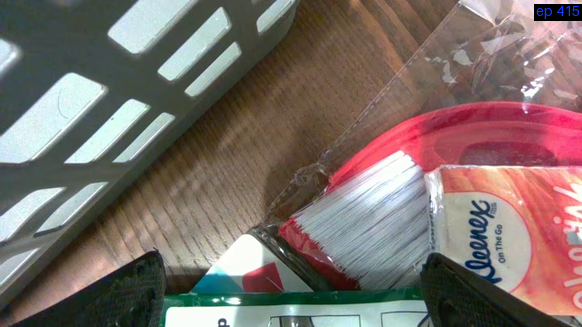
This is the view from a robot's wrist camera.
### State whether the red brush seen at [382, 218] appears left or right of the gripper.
right

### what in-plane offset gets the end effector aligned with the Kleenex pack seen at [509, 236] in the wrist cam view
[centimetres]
7.9 right, 0.3 up

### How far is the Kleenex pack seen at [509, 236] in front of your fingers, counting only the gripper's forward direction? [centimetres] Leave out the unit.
1.3

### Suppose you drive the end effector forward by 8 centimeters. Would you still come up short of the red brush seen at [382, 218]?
No.

